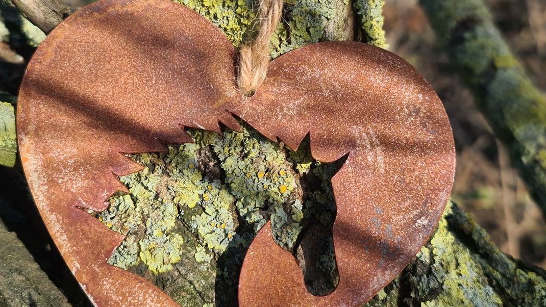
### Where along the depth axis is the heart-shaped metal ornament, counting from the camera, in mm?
222mm.

